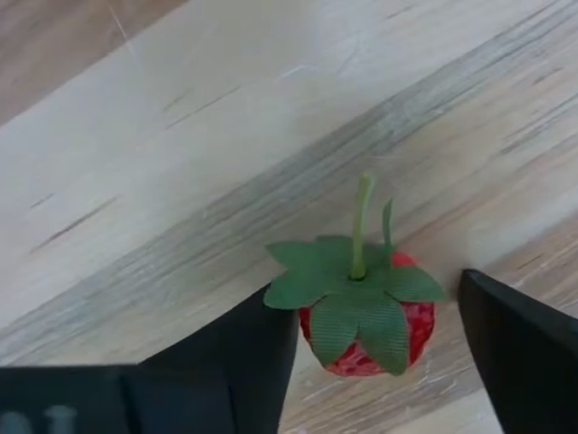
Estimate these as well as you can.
**Question:** Robot, is the toy strawberry under 3 centimetres from your finger tips? Answer yes or no.
**Answer:** yes

